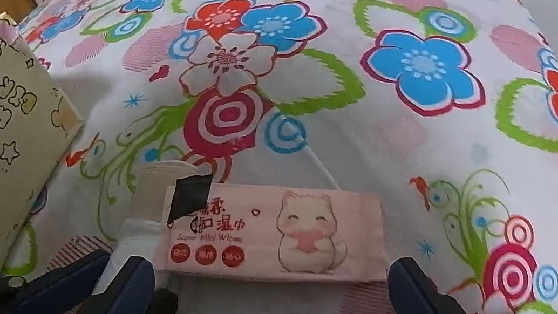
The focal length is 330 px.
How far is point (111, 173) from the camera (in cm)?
17.2
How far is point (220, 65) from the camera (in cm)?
21.0
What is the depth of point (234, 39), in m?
0.23
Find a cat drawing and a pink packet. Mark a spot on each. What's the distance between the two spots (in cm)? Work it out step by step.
Cat drawing: pixel (305, 222), depth ~ 13.0 cm
Pink packet: pixel (251, 232), depth ~ 12.7 cm
Offset in the image plane ~ 2.1 cm
Depth offset = 13.0 - 12.7 = 0.3 cm
Straight-line distance = sqrt(offset in the image plane**2 + depth offset**2) = sqrt(2.1**2 + 0.3**2) = 2.1 cm
